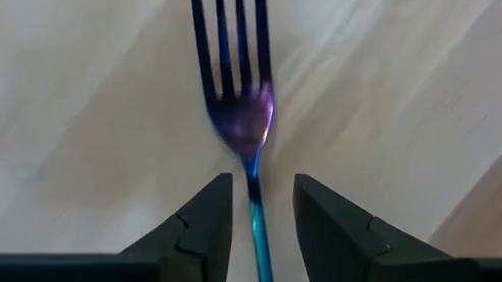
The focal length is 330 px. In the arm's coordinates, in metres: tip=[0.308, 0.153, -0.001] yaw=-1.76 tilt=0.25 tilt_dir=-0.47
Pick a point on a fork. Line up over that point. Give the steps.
Fork: at (241, 110)
Going straight down, the gripper lands at: (264, 182)
Gap right in the picture ~ -0.008 m
Gap up in the picture ~ 0.026 m
Picture right, in the arm's axes = (cos(yaw), sin(yaw)) = (cos(-1.76), sin(-1.76)) = (-0.188, -0.982)
Picture up, in the arm's axes = (-sin(yaw), cos(yaw)) = (0.982, -0.188)
Move = gap right * picture right + gap up * picture up = -0.008 * (-0.188, -0.982) + 0.026 * (0.982, -0.188) = (0.027, 0.003) m
Target = tip + move = (0.308, 0.153) + (0.027, 0.003) = (0.335, 0.156) m
Distance to move = sqrt(0.027**2 + 0.003**2) = 0.027 m
Lined up to begin with (within 0.02 m)? 0.027 >= 0.02, so no
